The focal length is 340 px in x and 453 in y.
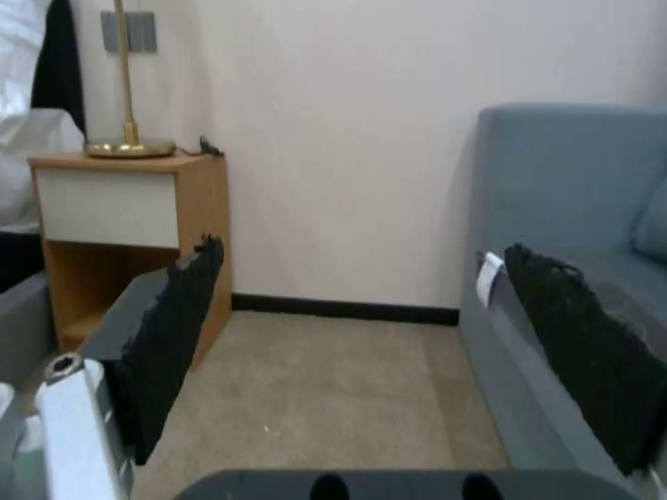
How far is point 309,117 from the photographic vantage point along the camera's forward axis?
3.669 feet

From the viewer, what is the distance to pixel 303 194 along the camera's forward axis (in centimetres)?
116.9

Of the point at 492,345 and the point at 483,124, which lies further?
the point at 483,124

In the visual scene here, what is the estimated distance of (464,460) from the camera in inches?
29.29

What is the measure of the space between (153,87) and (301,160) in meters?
0.533

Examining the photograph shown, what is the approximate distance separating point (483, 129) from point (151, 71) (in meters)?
1.079

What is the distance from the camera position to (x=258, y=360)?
3.303 feet

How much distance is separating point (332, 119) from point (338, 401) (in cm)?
66.2

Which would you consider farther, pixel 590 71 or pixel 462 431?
pixel 590 71

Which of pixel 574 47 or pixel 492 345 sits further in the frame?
pixel 574 47

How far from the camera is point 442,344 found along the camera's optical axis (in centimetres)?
112.0

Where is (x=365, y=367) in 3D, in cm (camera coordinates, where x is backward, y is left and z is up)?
(-100.0, -9.3, -26.0)

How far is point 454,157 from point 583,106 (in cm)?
35.1

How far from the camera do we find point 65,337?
3.130ft

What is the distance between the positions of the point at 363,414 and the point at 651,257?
2.546 feet

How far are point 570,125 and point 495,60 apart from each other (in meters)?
0.265

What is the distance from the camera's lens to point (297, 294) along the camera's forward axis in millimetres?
1239

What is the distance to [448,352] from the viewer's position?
107.6cm

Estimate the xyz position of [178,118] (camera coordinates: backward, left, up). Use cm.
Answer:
(-114.9, 53.1, 33.9)

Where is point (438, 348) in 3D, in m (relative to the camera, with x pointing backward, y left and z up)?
(-1.096, -0.336, -0.240)

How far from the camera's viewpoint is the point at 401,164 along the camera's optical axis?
3.695 feet
